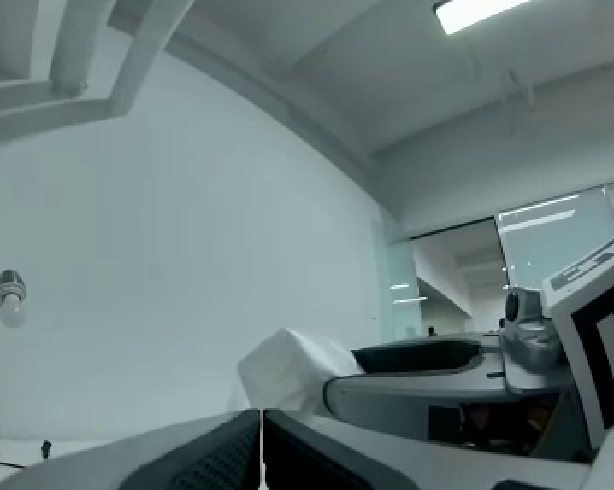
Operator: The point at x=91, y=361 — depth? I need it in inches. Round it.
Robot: 20 inches
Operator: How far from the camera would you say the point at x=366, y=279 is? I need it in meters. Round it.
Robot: 1.87 meters
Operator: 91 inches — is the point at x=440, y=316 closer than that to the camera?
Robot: nope
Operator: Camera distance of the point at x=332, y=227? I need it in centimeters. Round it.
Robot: 167 centimeters
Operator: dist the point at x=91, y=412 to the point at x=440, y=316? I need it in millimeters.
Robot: 6503 millimeters
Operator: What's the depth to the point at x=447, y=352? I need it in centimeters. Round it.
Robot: 17 centimeters
